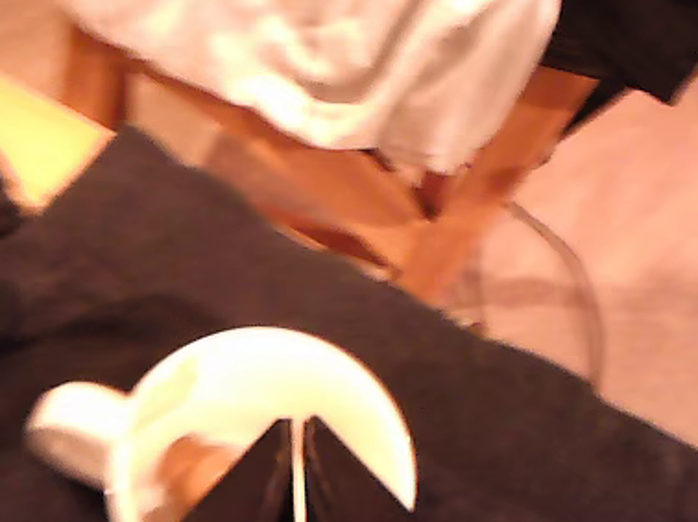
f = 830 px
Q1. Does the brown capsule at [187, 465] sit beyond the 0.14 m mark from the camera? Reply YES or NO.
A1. YES.

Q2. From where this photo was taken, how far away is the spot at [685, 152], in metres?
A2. 1.560 m.

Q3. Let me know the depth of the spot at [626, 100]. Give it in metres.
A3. 1.599 m.

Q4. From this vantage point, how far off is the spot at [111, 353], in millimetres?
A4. 307 mm.

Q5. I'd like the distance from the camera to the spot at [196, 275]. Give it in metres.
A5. 0.327 m.

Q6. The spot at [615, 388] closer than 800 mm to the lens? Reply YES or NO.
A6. NO.

